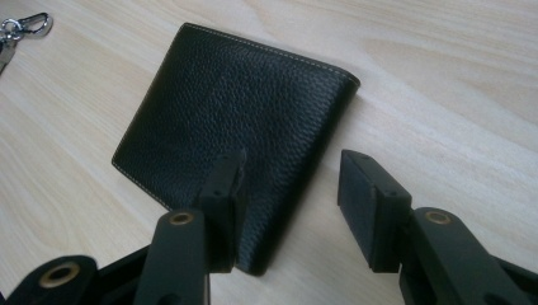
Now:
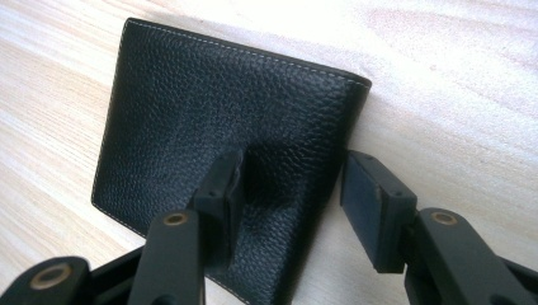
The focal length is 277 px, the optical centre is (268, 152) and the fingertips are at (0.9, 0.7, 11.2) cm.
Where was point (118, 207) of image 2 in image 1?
[135, 171]
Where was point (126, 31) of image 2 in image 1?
[181, 30]
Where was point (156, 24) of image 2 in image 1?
[205, 28]
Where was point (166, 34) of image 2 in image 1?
[211, 35]
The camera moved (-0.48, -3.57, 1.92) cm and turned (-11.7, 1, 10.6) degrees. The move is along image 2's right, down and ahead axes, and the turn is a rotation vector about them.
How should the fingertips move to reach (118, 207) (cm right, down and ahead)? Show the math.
Same point in image 1: (135, 171)
Lens distortion: small
Corrected for the turn = (135, 171) rotated by (11.7, -1, -10.6) degrees = (130, 139)
Parallax in y = 139 − 207 = -68 px
Pixels from centre = 139 − 152 = -13 px
Depth = (focal length × move down − pixels from centre × move ahead) / parallax = (277 × (-3.57) − (-13) × 1.92) / (-68) = (-988.89 − (-24.96)) / (-68) = -963.93 / (-68) = 14.2 cm
Right of the camera = (x − centre x) × depth / focal length = (118 − 268) × 14.2 / 277 = -7.7 cm
Down from the camera = (y − centre y) × depth / focal length = (207 − 152) × 14.2 / 277 = 2.8 cm
Offset = (right, down, depth) − fingertips = (-7.7, 2.8, 14.2) − (0.9, 0.7, 11.2) = (-8.6, 2.1, 3.0) cm
Would the fingertips close on that exact spot? no
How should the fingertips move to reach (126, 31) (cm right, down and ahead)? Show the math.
Same point in image 1: (181, 30)
Lens distortion: small
Corrected for the turn = (181, 30) rotated by (11.7, -1, -10.6) degrees = (136, -24)
Parallax in y = -24 − 31 = -55 px
Pixels from centre = -24 − 152 = -176 px
Depth = (focal length × move down − pixels from centre × move ahead) / parallax = (277 × (-3.57) − (-176) × 1.92) / (-55) = (-988.89 − (-337.92)) / (-55) = -650.97 / (-55) = 11.8 cm
Right of the camera = (x − centre x) × depth / focal length = (126 − 268) × 11.8 / 277 = -6.0 cm
Down from the camera = (y − centre y) × depth / focal length = (31 − 152) × 11.8 / 277 = -5.2 cm
Offset = (right, down, depth) − fingertips = (-6.0, -5.2, 11.8) − (0.9, 0.7, 11.2) = (-6.9, -5.9, 0.6) cm
Would the fingertips close on that exact spot? no
